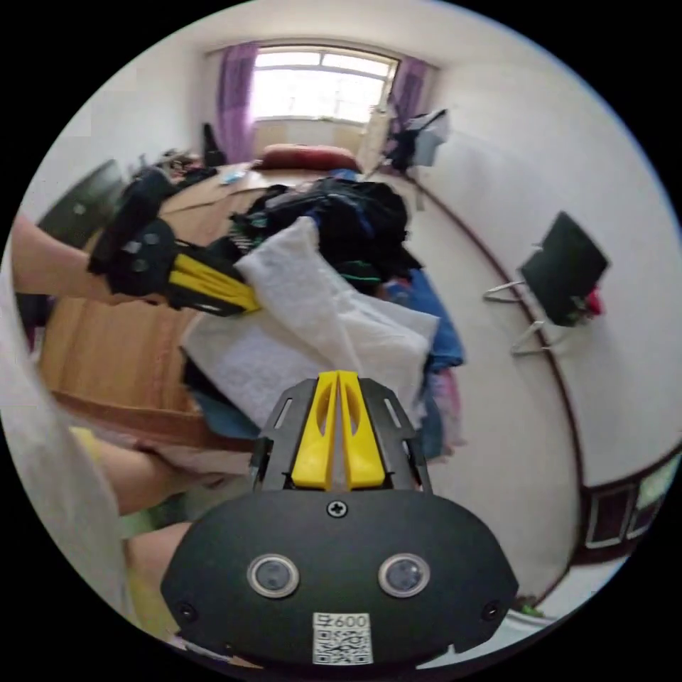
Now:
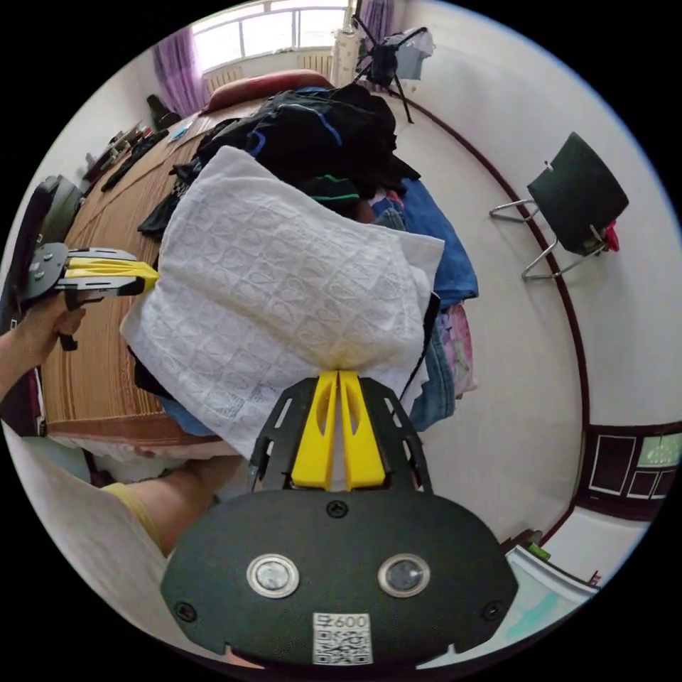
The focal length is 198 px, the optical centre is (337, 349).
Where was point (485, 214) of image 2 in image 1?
[479, 296]
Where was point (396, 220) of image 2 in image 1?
[404, 301]
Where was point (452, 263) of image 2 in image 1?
[445, 337]
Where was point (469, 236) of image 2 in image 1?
[464, 317]
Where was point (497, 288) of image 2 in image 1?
[487, 363]
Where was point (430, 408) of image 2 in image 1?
[425, 445]
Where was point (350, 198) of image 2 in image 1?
[372, 280]
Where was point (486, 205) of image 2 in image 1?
[481, 288]
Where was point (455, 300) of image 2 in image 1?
[446, 364]
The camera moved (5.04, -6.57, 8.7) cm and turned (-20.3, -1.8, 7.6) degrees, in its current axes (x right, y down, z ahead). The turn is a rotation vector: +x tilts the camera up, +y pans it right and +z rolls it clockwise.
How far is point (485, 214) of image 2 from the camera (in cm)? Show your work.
In image 1: (479, 296)
Lens distortion: too large to triangulate
Depth ~ 135.9 cm
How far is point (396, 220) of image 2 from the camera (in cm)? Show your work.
In image 1: (404, 301)
Lens distortion: too large to triangulate
Depth ~ 33.6 cm
